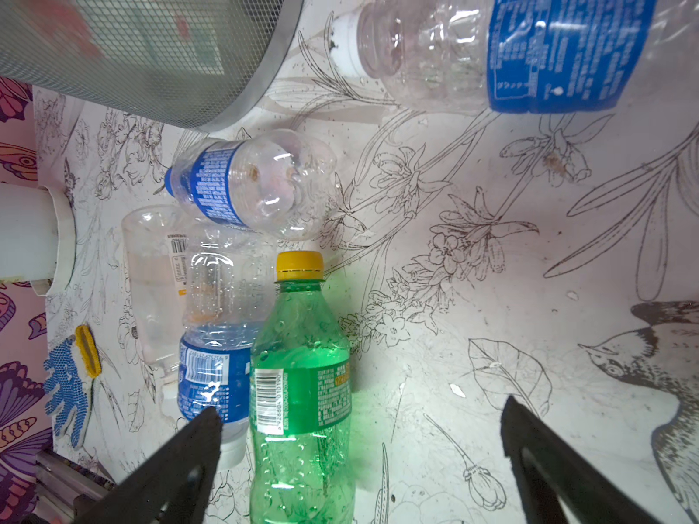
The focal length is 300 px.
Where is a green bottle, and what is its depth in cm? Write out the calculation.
Location: (300, 384)
Edges: (251, 387), (350, 387)
Apparent span = 350 - 251 = 99 px
True span: about 5.7 cm
Distance from the camera = focal length * true span / apparent span = 300 * 5.7 / 99 = 17.3 cm
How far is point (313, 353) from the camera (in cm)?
16.8
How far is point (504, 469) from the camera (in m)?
0.156
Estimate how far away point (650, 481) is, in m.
0.127
